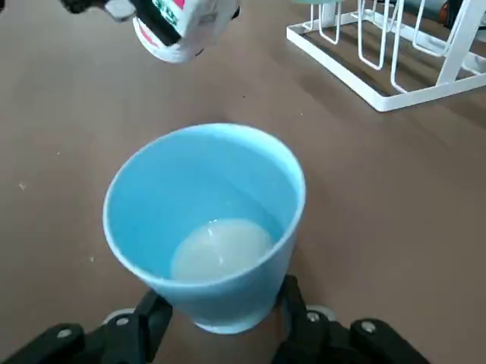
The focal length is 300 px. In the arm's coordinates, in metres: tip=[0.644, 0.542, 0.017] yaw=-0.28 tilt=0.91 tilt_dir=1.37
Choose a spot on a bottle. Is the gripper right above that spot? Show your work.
Bottle: pixel (183, 27)
Spot straight below the gripper: (227, 286)
Gap right in the image ≈ -0.017 m
Gap up in the image ≈ 0.114 m
Image right, in the arm's axes = (cos(yaw), sin(yaw)) = (cos(-0.28), sin(-0.28)) = (0.961, -0.276)
Image up, in the arm's axes = (-sin(yaw), cos(yaw)) = (0.276, 0.961)
Move = gap right · image right + gap up · image up = -0.017 · (0.961, -0.276) + 0.114 · (0.276, 0.961) = (0.015, 0.114) m
New position = tip + move = (0.644, 0.542) + (0.015, 0.114) = (0.659, 0.656) m
Length of the move = √(0.015² + 0.114²) = 0.115 m
Lined up (within 0.02 m)? 0.115 ≥ 0.02, so no
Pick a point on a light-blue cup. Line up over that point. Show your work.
Light-blue cup: pixel (205, 220)
Spot straight below the gripper: (227, 286)
Gap right in the image ≈ -0.011 m
Gap up in the image ≈ 0.031 m
Image right, in the arm's axes = (cos(yaw), sin(yaw)) = (cos(-0.28), sin(-0.28)) = (0.961, -0.276)
Image up, in the arm's axes = (-sin(yaw), cos(yaw)) = (0.276, 0.961)
Move = gap right · image right + gap up · image up = -0.011 · (0.961, -0.276) + 0.031 · (0.276, 0.961) = (-0.002, 0.033) m
New position = tip + move = (0.644, 0.542) + (-0.002, 0.033) = (0.642, 0.575) m
Length of the move = √((-0.002)² + 0.033²) = 0.033 m
Lined up before the move (within 0.02 m)? 0.033 ≥ 0.02, so no
